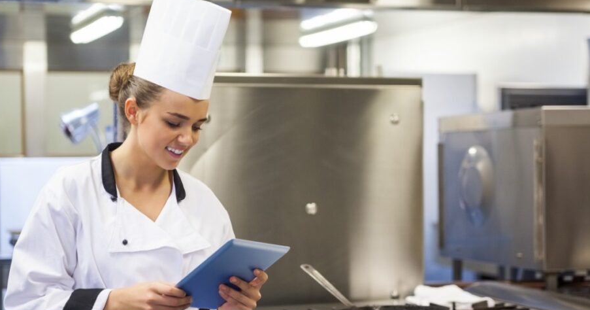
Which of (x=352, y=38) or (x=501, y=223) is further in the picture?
(x=352, y=38)

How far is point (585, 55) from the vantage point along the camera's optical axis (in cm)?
562

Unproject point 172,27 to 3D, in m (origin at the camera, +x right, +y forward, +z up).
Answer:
(-0.23, 1.66, 0.24)

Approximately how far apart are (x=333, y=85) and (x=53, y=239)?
3.86 ft

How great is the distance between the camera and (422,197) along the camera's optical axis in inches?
103

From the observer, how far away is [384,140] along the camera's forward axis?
259cm

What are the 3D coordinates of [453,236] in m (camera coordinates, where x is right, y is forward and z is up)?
(0.60, 3.33, -0.31)

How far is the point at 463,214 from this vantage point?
3.25 meters

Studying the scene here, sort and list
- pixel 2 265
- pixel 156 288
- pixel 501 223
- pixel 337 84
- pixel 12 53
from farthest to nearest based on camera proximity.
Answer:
pixel 12 53
pixel 2 265
pixel 501 223
pixel 337 84
pixel 156 288

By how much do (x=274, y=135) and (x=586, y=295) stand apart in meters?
1.01

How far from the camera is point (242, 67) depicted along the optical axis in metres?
8.68

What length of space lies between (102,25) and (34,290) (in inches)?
268

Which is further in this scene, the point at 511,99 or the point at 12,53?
the point at 12,53

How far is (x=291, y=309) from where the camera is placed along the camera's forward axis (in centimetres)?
240

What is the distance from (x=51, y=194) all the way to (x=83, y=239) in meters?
0.10

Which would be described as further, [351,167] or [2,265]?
[2,265]

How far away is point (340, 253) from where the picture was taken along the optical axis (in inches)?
100

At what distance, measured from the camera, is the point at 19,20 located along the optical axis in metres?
7.78

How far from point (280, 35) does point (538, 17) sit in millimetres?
3315

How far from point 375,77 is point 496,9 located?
0.41 meters

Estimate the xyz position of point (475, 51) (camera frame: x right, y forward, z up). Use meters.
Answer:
(1.45, 7.09, 0.83)

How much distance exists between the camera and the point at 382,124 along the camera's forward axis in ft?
8.49

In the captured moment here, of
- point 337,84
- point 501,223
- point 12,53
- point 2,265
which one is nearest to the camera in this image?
point 337,84
